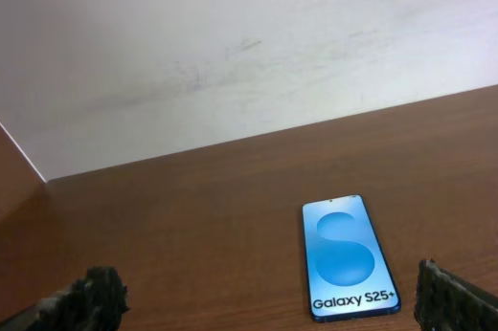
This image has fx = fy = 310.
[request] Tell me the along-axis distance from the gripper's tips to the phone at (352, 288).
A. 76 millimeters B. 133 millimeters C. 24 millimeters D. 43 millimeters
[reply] B.
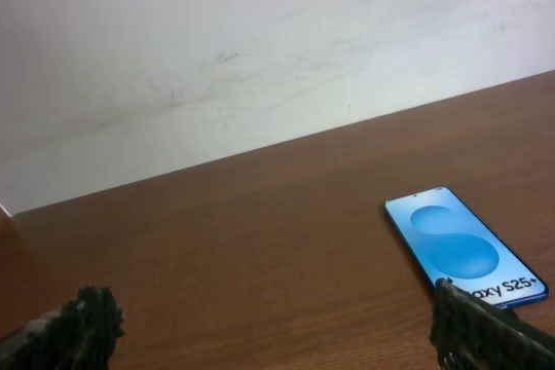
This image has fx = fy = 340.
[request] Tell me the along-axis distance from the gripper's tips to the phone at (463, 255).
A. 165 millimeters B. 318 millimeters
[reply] A.
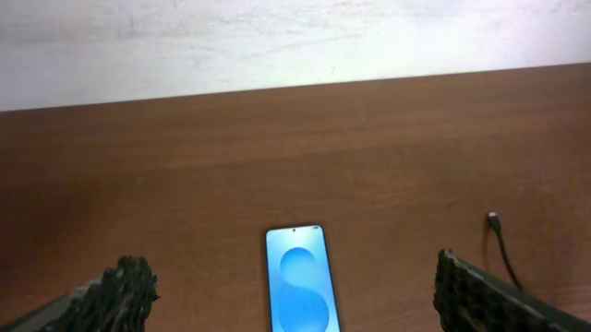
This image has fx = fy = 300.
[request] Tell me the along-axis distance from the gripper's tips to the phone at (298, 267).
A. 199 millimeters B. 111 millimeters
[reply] A.
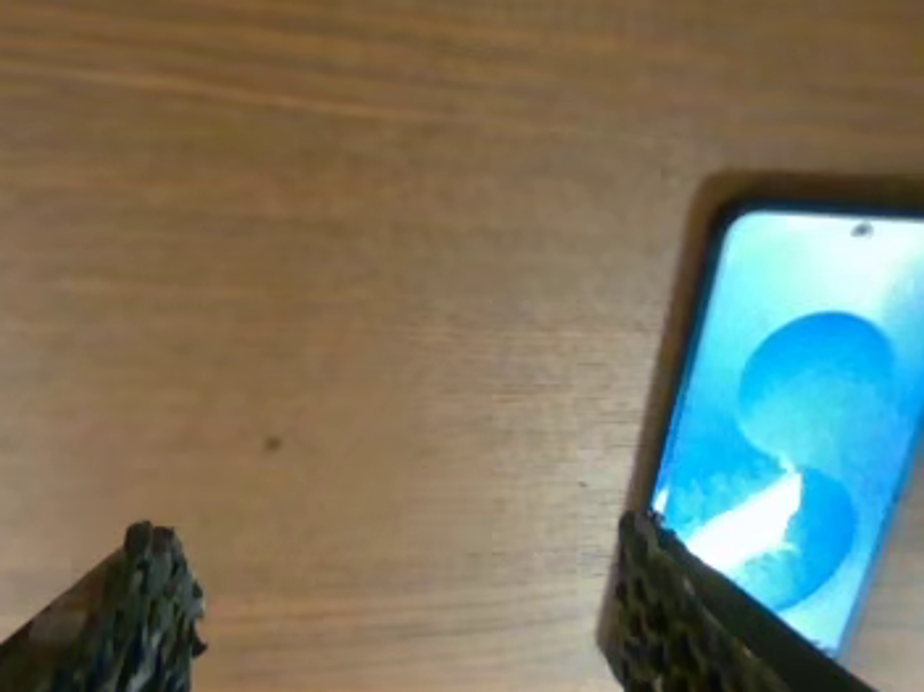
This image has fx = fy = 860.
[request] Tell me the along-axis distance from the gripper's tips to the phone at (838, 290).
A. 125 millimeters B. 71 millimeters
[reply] A.
